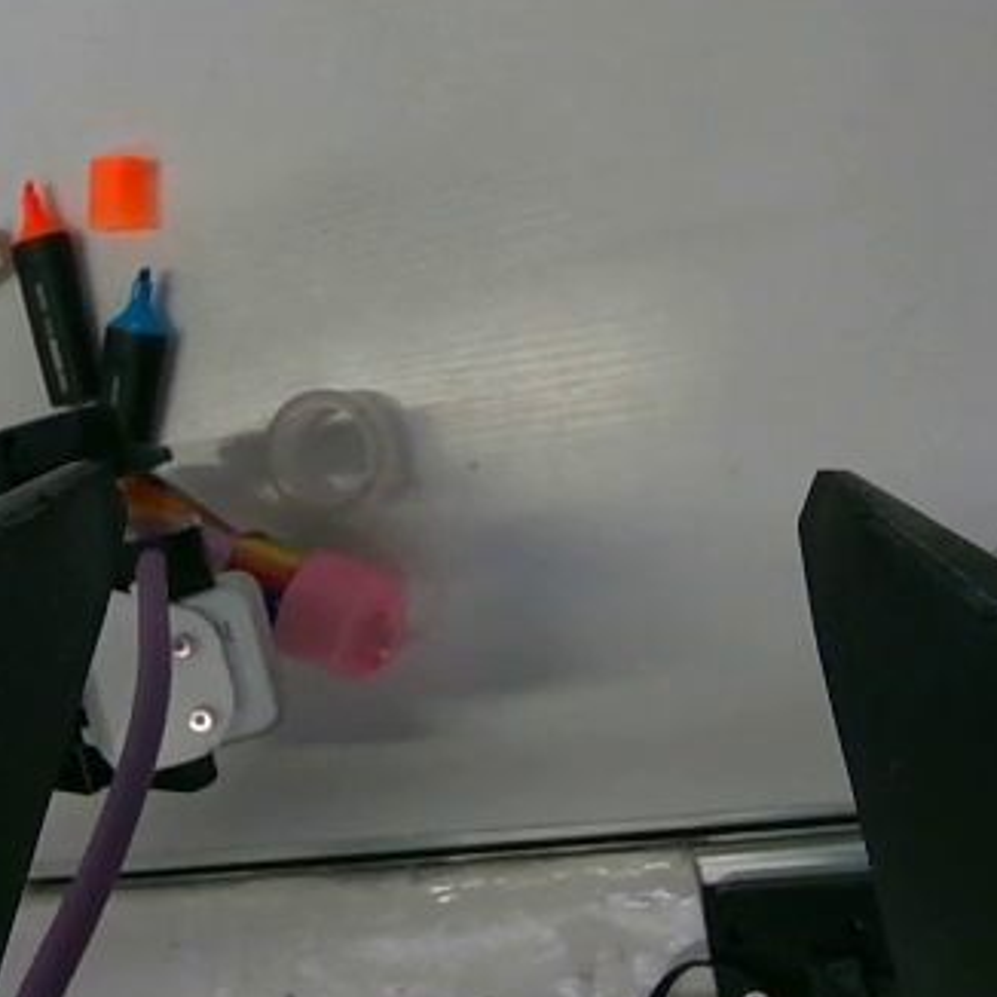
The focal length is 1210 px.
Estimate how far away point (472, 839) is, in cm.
45.2
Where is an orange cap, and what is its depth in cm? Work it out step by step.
Pixel: (123, 181)
Edge pixels: (123, 154), (123, 230)
Span in the image = 230 - 154 = 76 px
Physical span ≈ 3.2 cm
Depth = focal length · physical span / span in the image = 1210 · 3.2 / 76 = 50.9 cm
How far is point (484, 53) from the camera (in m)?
0.465
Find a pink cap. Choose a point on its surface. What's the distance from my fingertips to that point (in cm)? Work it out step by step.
Where the fingertips would meet: at (453, 497), depth ≈ 14.9 cm
Pink cap: at (340, 613), depth ≈ 43.4 cm
Ahead = object depth - fingertip depth = 43.4 - 14.9 = 28.5 cm
Right of the fingertips ≈ -5.2 cm
Down from the fingertips ≈ 7.9 cm
Straight-line distance = √(ahead² + right² + down²) = √(28.5² + (-5.2)² + 7.9²) = 30.0 cm
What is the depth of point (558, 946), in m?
0.436
